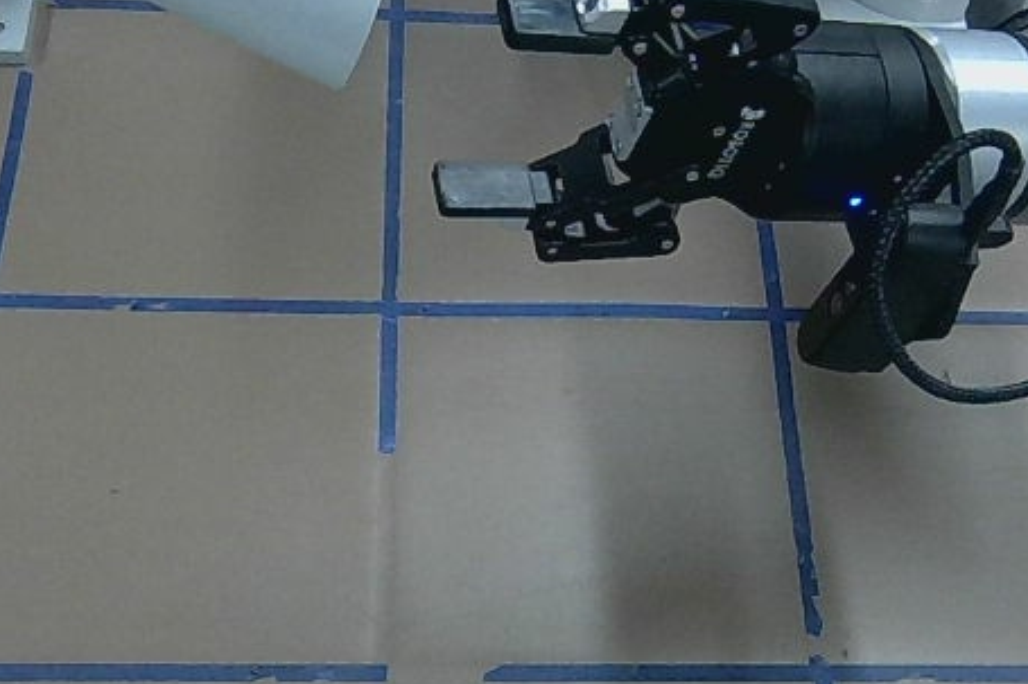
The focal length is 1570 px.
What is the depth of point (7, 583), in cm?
86.7
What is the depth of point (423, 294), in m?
0.977
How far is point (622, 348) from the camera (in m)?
0.960
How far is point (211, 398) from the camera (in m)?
0.935
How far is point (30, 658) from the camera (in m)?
0.845
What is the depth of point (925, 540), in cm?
90.5
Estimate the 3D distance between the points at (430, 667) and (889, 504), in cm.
28.4
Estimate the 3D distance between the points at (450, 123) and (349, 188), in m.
0.087
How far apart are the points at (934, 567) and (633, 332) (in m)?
0.227
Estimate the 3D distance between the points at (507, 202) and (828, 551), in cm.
38.4
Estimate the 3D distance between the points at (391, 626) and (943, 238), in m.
0.427
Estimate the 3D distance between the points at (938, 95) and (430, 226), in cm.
46.8
